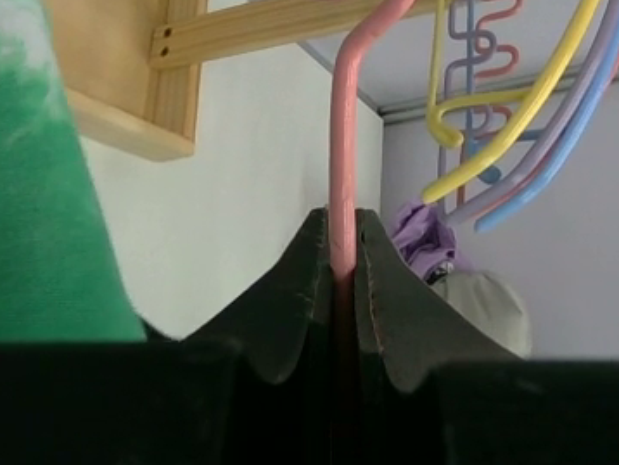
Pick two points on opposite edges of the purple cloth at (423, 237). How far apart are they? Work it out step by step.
Physical size ≈ 8.7 cm
Edges: (403, 206), (440, 263)
Size in the image = √((440 - 403)² + (263 - 206)²) = 68 px
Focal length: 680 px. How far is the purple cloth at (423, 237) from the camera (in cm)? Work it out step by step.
Distance from the camera = focal length · physical size / size in the image = 680 · 8.7 / 68 = 87.0 cm
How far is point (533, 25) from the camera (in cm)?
98.1
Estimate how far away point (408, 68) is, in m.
1.100
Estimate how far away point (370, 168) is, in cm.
113.8
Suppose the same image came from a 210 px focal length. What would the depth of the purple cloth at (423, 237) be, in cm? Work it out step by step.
Distance from the camera = focal length · physical size / size in the image = 210 · 8.7 / 68 = 26.9 cm
